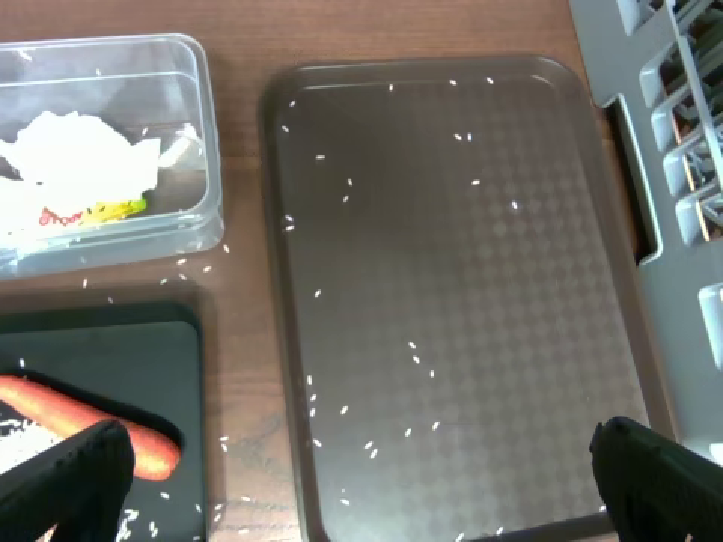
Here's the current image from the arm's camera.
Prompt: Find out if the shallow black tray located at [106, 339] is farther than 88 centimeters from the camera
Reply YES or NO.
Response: NO

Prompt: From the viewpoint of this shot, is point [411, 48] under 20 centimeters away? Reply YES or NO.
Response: NO

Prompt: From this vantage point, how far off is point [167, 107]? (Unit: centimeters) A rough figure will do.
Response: 38 centimeters

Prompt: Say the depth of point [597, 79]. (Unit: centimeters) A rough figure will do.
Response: 46 centimeters

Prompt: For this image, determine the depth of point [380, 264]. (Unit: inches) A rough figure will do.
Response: 16 inches

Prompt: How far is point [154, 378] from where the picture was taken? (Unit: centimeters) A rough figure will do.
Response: 36 centimeters

